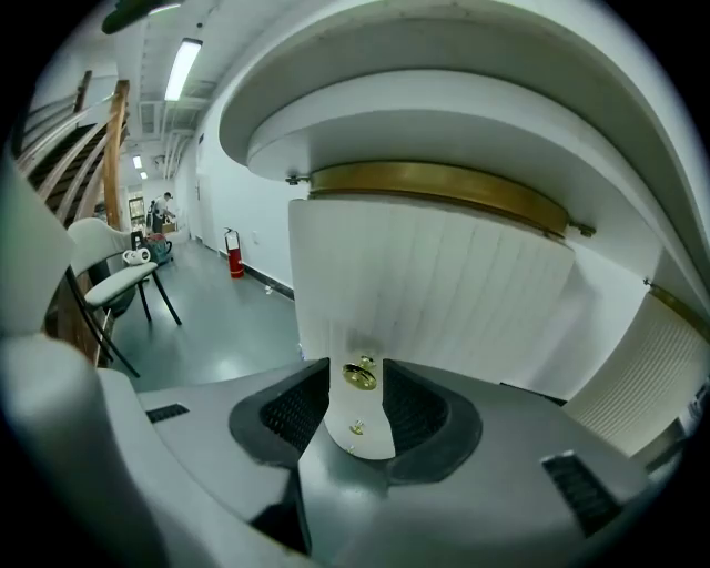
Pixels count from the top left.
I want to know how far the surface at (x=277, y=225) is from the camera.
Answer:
From the lens, the surface at (x=277, y=225) is about 1051 millimeters away.
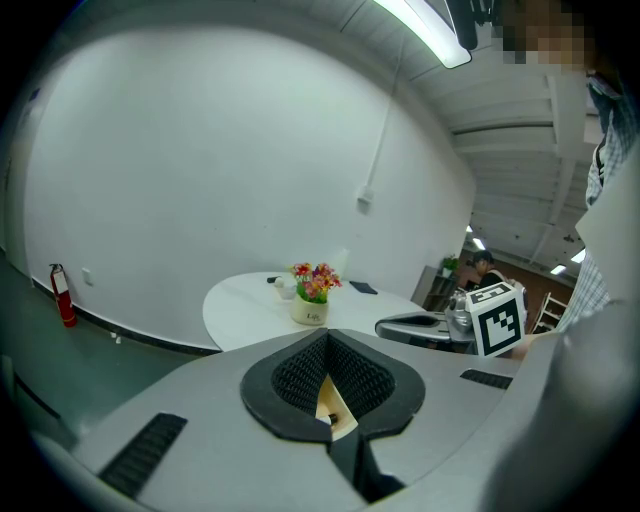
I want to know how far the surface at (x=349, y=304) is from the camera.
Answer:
From the lens, the surface at (x=349, y=304) is about 700 millimeters away.
